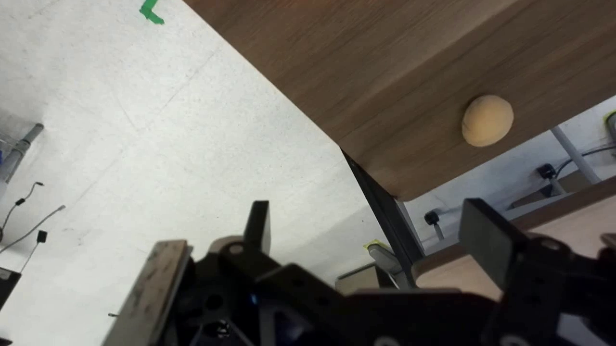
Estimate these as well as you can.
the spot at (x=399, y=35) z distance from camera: 0.309 m
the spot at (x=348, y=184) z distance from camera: 1.458 m
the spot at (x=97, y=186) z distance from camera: 1.402 m
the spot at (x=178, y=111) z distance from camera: 1.168 m
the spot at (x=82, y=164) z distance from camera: 1.323 m
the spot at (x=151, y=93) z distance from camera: 1.120 m
